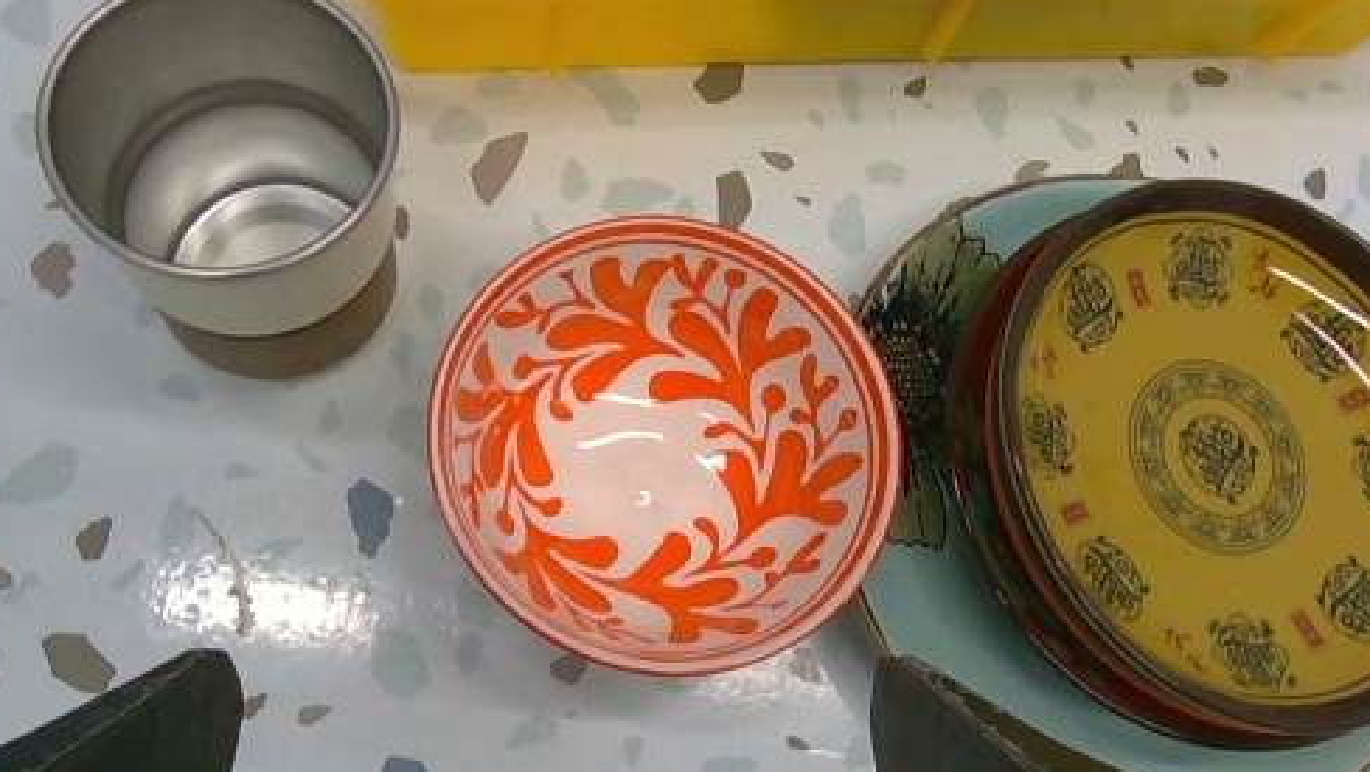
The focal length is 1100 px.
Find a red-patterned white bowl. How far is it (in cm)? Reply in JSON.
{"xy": [666, 422], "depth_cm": 30.7}
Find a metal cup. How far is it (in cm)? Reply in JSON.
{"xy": [217, 119], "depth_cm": 29.2}
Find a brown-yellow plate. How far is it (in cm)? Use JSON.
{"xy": [1247, 433], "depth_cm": 30.0}
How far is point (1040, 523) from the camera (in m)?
0.264
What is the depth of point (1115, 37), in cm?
36.2
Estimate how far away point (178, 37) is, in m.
0.262
